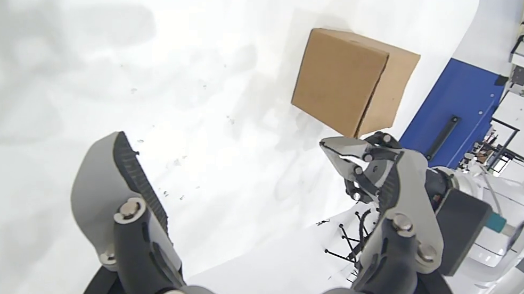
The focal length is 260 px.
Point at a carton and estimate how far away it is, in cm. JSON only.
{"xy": [349, 92], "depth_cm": 23.6}
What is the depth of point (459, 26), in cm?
52.7
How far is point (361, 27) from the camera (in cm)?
29.9
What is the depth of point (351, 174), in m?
0.285
